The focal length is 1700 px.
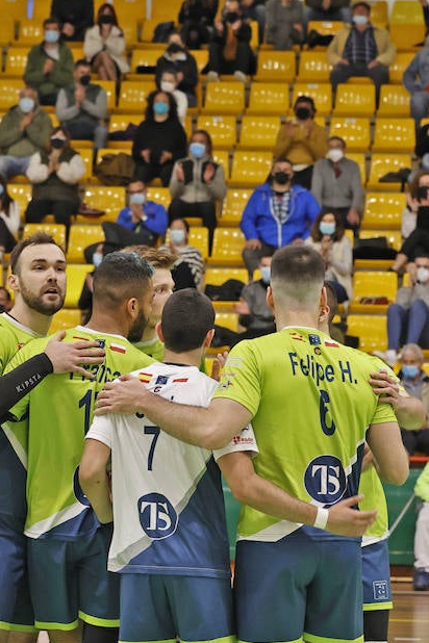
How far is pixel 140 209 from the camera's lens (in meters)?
19.2

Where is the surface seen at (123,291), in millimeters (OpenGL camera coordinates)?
(-333, 109, -6224)

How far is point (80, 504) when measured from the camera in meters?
6.17

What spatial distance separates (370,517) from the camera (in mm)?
5797

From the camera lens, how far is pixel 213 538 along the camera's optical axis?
598 cm

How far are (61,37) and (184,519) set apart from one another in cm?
1851

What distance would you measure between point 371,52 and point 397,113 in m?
1.04

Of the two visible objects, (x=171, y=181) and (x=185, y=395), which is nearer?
(x=185, y=395)

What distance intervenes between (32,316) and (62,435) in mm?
487

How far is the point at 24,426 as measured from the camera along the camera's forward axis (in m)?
6.27

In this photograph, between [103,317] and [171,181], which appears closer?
[103,317]

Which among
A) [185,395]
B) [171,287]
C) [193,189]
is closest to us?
[185,395]

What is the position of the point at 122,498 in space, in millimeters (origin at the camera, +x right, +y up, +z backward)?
(-321, -618, -5953)

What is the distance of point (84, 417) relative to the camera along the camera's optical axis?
6240 mm

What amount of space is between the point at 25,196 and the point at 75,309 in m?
2.46

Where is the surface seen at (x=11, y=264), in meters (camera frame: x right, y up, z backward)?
(-0.76, 0.21, -6.38)

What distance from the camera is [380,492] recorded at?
6.58 meters

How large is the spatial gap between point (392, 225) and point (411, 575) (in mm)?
5538

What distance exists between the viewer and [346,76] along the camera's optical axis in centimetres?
2256

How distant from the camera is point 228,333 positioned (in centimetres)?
1572

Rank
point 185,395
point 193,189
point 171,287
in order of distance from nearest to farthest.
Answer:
point 185,395 < point 171,287 < point 193,189

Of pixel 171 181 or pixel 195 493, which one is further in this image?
pixel 171 181

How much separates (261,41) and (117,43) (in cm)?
218
